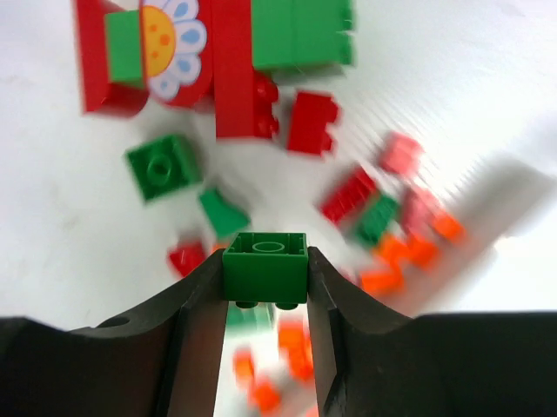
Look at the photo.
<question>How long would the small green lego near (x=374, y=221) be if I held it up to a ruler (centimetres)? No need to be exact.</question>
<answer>3 cm, roughly.</answer>
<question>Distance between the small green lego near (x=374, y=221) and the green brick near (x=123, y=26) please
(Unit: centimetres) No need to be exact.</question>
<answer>Approximately 16 cm.</answer>
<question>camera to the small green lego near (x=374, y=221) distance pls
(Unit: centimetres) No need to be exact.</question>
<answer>19 cm or so.</answer>
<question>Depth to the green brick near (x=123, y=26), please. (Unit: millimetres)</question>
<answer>Somewhere near 168 mm.</answer>
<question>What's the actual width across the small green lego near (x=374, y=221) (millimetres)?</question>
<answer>It measures about 15 mm.</answer>
